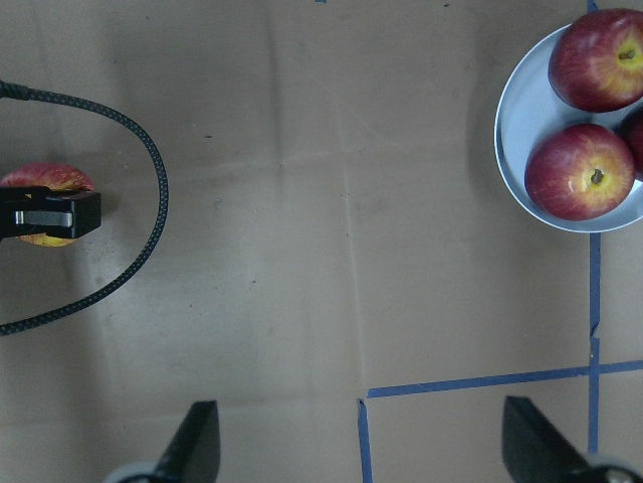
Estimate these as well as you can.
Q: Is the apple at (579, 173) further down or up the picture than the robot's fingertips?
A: up
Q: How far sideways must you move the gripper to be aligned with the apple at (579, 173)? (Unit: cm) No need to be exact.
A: right: 19
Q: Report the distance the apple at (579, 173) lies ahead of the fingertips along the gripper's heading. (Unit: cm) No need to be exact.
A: 22
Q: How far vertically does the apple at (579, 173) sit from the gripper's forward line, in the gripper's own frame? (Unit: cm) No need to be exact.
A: up: 9
